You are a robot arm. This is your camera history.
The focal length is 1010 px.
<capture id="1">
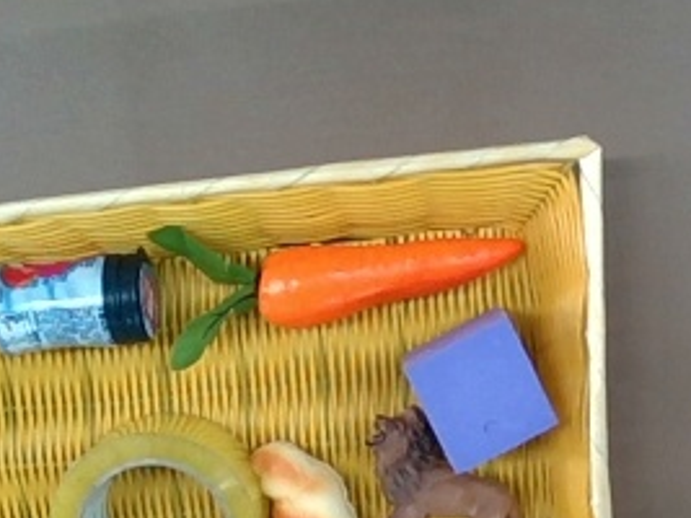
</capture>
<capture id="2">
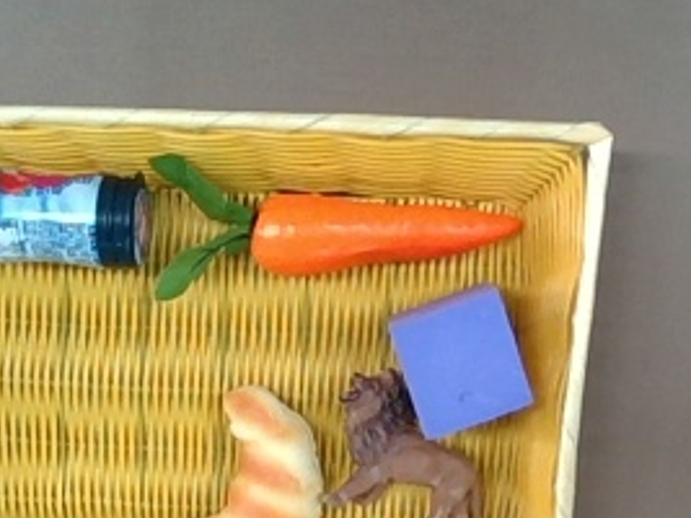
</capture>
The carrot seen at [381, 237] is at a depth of 52 cm.
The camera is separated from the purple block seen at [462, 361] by 51 cm.
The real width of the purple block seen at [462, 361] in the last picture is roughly 6 cm.
